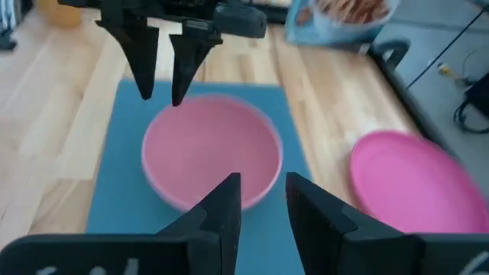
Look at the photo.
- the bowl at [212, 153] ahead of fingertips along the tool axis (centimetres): 18.6
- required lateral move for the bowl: left
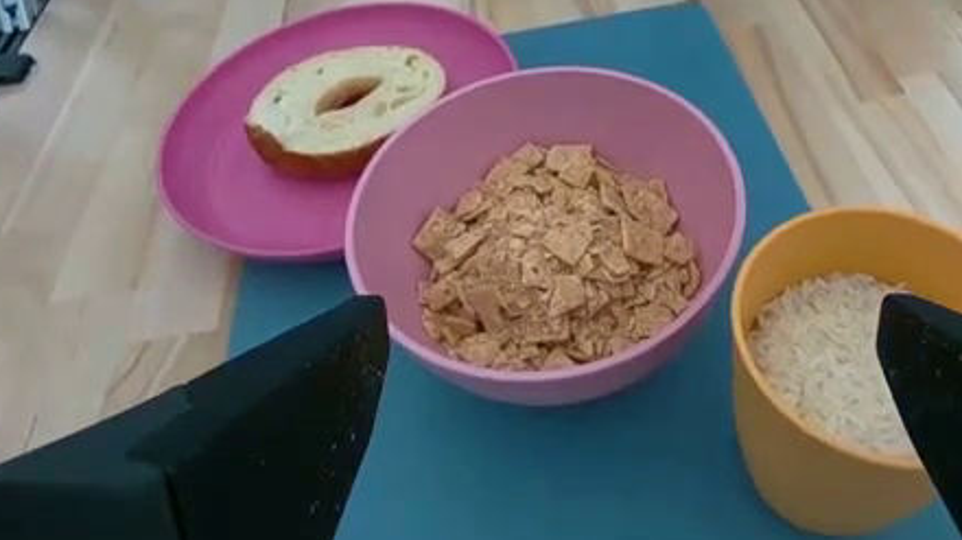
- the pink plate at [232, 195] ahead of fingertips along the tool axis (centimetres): 25.4
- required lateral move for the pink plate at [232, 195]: left
